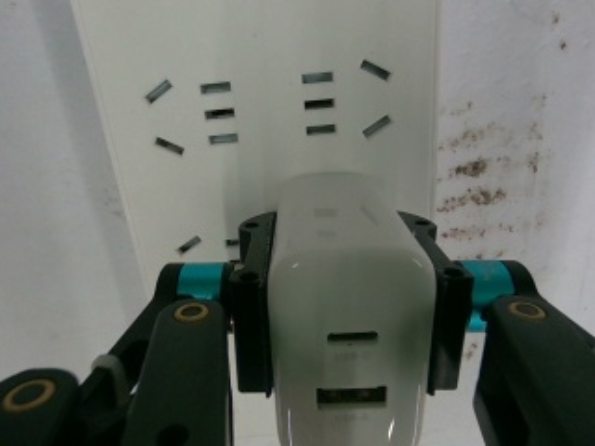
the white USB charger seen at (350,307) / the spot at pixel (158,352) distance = 3.3 cm
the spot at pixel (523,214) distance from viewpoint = 14.5 cm
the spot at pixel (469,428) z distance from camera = 18.1 cm
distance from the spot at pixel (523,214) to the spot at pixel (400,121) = 7.1 cm
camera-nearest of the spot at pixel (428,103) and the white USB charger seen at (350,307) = the white USB charger seen at (350,307)
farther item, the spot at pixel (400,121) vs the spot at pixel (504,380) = the spot at pixel (400,121)
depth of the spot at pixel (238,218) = 11.3 cm
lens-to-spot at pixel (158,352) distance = 6.1 cm
